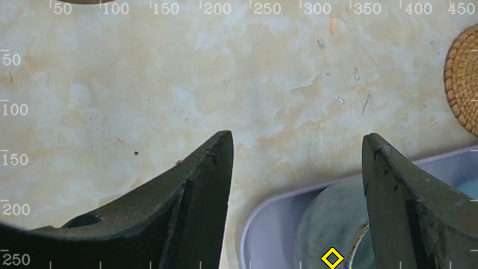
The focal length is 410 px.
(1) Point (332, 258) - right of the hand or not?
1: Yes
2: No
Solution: 1: Yes
